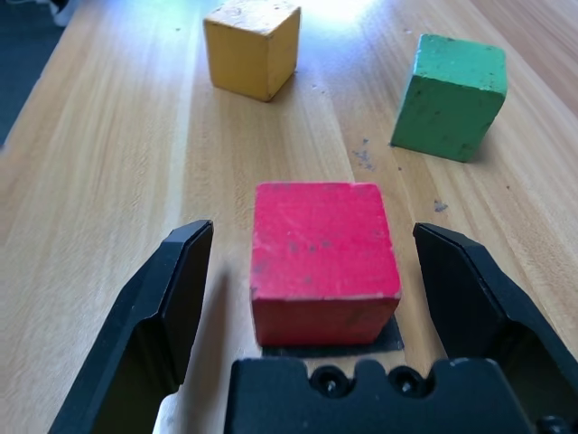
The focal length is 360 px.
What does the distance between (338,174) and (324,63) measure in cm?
9.7

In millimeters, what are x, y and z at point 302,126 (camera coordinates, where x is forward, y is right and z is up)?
(190, 10, 48)

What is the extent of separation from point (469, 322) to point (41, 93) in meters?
0.244

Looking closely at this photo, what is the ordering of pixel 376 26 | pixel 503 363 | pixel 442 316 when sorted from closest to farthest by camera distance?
pixel 503 363
pixel 442 316
pixel 376 26

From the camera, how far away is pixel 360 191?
0.110 metres

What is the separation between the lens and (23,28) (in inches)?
72.08

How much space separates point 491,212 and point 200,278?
0.412 feet

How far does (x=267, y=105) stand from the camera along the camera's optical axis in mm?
201

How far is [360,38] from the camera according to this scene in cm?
24.7

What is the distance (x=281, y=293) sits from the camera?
9.0 cm

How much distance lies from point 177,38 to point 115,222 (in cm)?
15.9

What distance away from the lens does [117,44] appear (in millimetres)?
242

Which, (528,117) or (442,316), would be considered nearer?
(442,316)

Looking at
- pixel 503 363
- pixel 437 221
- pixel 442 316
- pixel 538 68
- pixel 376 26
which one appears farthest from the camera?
pixel 376 26

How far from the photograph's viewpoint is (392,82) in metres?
0.214

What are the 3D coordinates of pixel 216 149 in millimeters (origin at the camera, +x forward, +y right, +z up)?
(179, -34, 33)

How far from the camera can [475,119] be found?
157 mm

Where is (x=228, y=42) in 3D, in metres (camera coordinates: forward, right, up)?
(0.185, -0.029, 0.090)

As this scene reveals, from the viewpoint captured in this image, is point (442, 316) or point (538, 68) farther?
point (538, 68)

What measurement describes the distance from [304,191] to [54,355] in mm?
99

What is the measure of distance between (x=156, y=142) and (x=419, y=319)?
5.76 inches

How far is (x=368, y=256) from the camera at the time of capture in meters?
0.096

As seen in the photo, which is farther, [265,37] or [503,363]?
[265,37]
